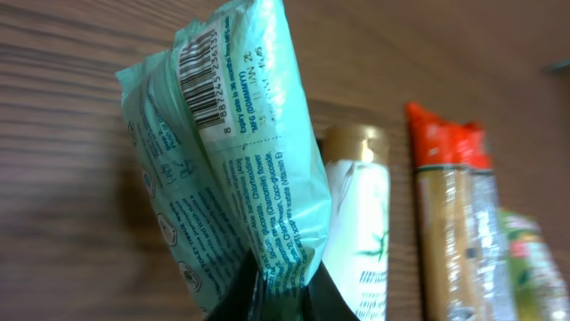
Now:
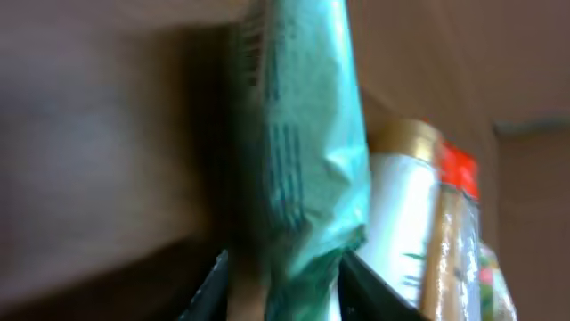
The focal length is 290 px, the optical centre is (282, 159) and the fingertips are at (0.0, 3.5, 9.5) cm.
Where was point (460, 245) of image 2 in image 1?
[469, 224]
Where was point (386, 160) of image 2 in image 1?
[334, 169]
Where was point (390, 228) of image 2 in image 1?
[339, 233]
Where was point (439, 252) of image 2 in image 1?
[443, 238]
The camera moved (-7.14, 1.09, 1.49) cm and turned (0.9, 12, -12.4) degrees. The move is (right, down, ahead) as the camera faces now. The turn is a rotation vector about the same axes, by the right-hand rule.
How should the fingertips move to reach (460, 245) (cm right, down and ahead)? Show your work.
Match in image 1: (469, 224)
Lens distortion: small
With the camera's turn undone = (469, 224) rotated by (-0.9, -12, 12.4) degrees = (377, 251)
Parallax in x = 377 - 460 = -83 px
Pixels from centre = 377 - 282 = 95 px
Depth = (focal length · move right - pixels from centre · move ahead) / parallax = (290 · (-7.14) - 95 · 1.49) / (-83) = (-2070.6 - 141.55) / (-83) = -2212.15 / (-83) = 26.7 cm
Right of the camera ≈ 16.6 cm
Down from the camera ≈ 8.0 cm
From the fingertips = (right, down, depth) - fingertips = (16.6, 8.0, 26.7) - (0.0, 3.5, 9.5) = (16.6, 4.5, 17.2) cm
If I closed now, would that point be between the fingertips? no
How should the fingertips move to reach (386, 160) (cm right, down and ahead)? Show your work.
Match in image 1: (334, 169)
Lens distortion: small
With the camera's turn undone = (334, 169) rotated by (-0.9, -12, 12.4) degrees = (269, 178)
Parallax in x = 269 - 386 = -117 px
Pixels from centre = 269 - 282 = -13 px
Depth = (focal length · move right - pixels from centre · move ahead) / parallax = (290 · (-7.14) - (-13) · 1.49) / (-117) = (-2070.6 - (-19.37)) / (-117) = -2051.23 / (-117) = 17.5 cm
Right of the camera = (x - centre x) · depth / focal length = (386 - 282) · 17.5 / 290 = 6.3 cm
Down from the camera = (y - centre y) · depth / focal length = (160 - 159) · 17.5 / 290 = 0.1 cm
From the fingertips = (right, down, depth) - fingertips = (6.3, 0.1, 17.5) - (0.0, 3.5, 9.5) = (6.3, -3.4, 8.0) cm
If I closed now, would that point be between the fingertips? no
